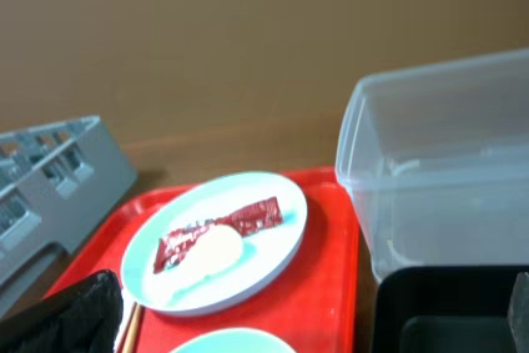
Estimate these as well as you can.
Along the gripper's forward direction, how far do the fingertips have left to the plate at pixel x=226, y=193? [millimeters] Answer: about 317 mm
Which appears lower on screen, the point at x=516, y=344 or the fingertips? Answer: the point at x=516, y=344
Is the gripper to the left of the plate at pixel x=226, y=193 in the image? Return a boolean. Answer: false
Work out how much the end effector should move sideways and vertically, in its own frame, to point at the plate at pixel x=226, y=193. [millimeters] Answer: left by 102 mm / down by 170 mm
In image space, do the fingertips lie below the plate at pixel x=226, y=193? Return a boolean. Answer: true
